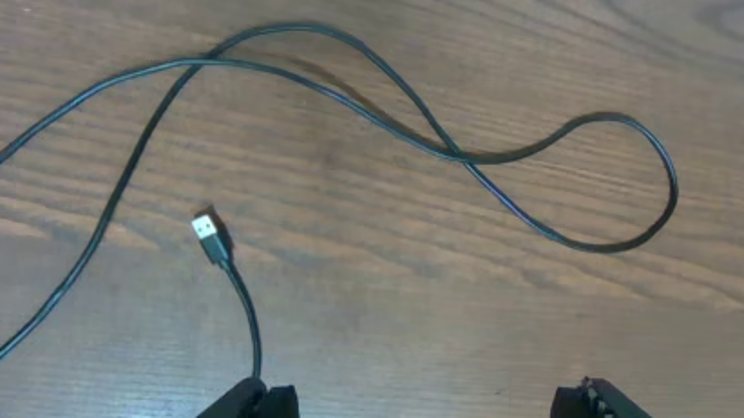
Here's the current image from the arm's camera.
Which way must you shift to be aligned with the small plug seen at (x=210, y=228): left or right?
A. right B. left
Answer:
B
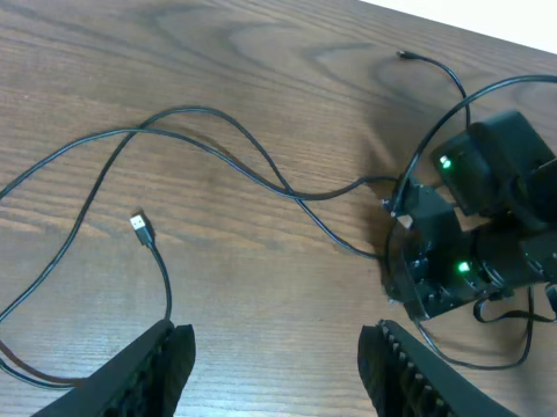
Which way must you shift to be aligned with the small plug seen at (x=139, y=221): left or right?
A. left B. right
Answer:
A
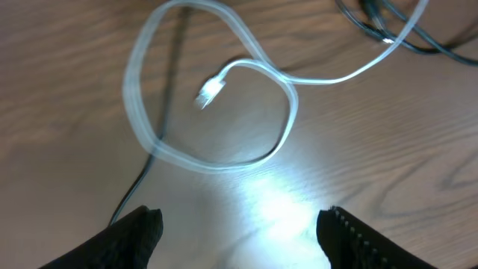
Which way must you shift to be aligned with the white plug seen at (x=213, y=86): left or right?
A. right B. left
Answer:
B
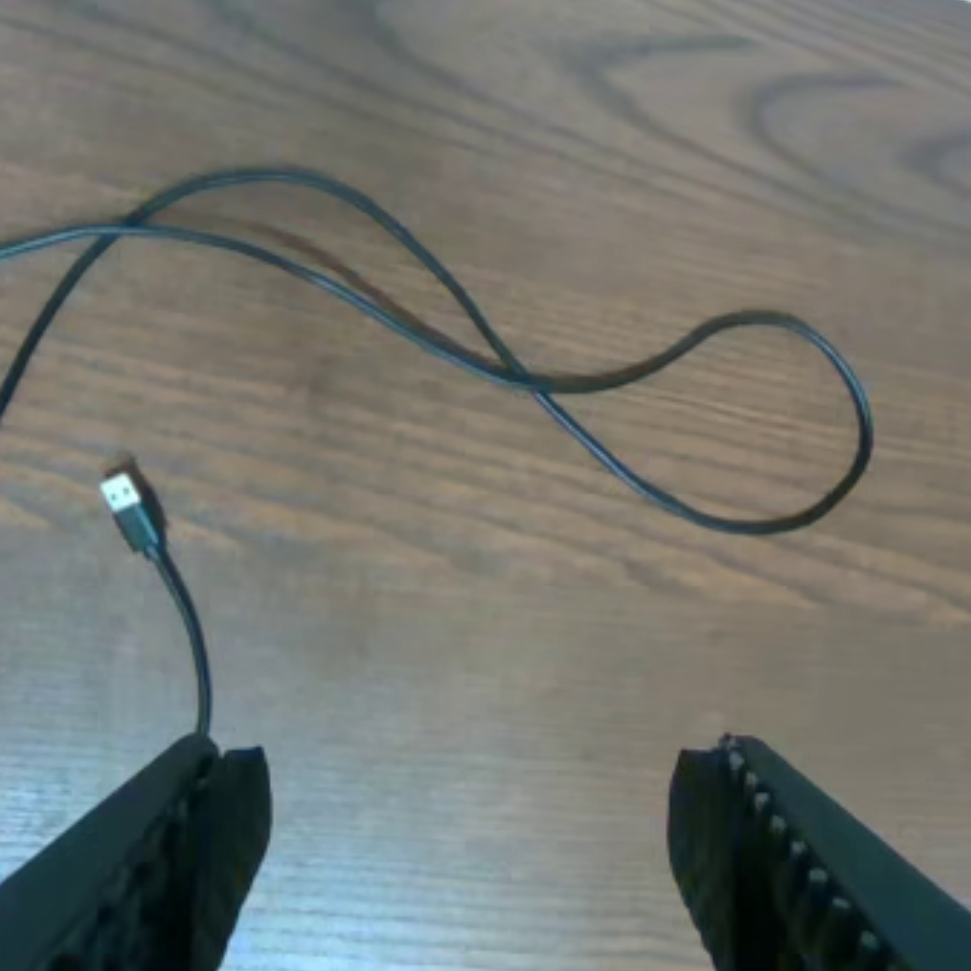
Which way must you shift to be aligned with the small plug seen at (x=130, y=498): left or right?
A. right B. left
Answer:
B
